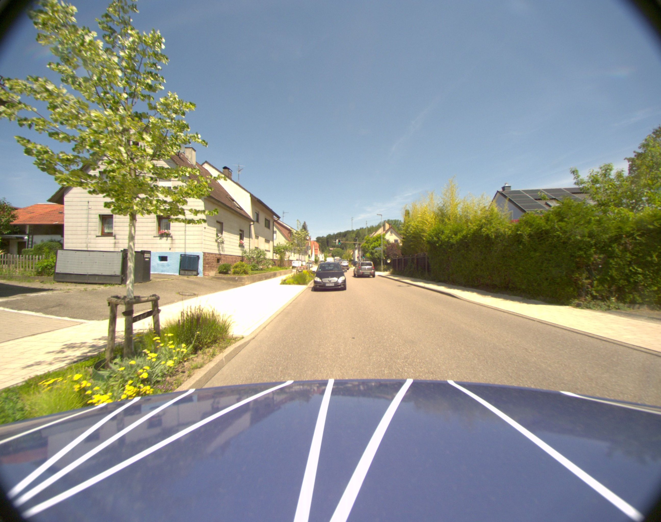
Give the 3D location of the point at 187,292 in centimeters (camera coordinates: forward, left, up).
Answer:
(1055, 659, -131)

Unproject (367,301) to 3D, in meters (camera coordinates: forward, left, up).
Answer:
(9.75, -1.49, -1.59)

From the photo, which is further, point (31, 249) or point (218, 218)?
point (31, 249)

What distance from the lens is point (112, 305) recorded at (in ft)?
23.8

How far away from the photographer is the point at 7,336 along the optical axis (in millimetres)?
4573

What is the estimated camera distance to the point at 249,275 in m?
15.7

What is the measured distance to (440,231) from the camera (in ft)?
46.6

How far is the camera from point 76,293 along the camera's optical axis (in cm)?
806

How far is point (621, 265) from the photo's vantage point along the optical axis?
596cm

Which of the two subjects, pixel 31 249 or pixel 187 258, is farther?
pixel 31 249

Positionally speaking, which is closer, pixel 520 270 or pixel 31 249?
pixel 520 270

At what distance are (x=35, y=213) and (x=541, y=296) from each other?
37.3 metres

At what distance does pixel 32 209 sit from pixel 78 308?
27410mm

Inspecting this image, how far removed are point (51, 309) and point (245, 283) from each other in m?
8.78

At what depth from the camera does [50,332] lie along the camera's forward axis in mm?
4963

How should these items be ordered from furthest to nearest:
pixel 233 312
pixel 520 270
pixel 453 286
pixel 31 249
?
pixel 31 249
pixel 453 286
pixel 520 270
pixel 233 312

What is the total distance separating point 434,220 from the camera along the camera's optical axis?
15821 millimetres

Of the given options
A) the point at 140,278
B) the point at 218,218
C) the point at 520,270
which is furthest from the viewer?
the point at 218,218

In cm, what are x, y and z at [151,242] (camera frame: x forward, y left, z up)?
(1470, 1144, 132)

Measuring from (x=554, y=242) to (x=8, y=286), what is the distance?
63.2 feet

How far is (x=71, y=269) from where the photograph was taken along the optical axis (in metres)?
9.30

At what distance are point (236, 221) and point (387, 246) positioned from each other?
70.5ft

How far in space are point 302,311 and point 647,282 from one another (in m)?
9.28
